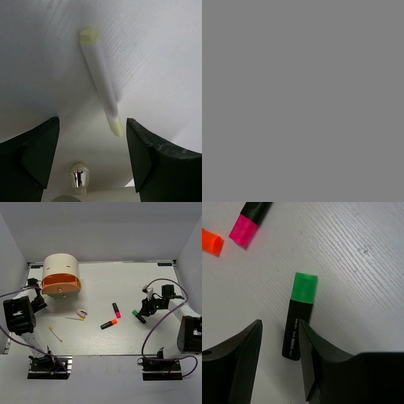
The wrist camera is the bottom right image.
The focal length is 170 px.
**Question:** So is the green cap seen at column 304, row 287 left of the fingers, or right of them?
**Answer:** right

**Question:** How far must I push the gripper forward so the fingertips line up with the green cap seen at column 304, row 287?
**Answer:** 2.0 in

